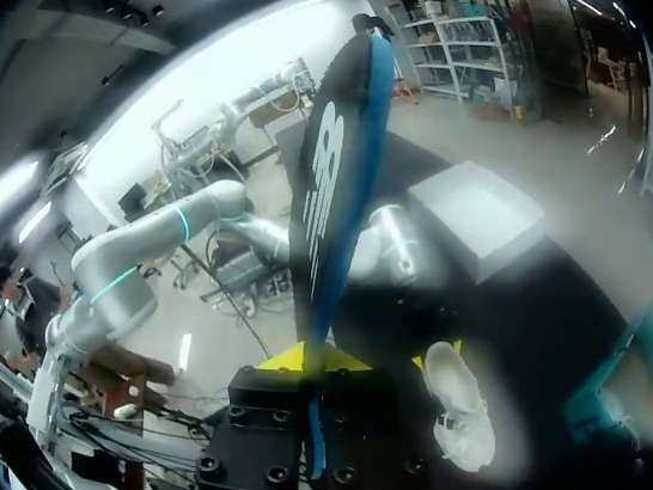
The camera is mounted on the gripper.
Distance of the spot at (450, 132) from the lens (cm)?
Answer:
271.9 cm
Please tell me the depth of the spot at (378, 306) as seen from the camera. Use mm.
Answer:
654 mm
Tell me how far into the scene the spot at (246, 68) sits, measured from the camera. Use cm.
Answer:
322.3 cm
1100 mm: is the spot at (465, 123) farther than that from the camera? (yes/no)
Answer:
Yes
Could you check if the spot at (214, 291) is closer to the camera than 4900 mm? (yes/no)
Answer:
Yes
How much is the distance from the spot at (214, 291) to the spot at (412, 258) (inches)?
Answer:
85.1 in
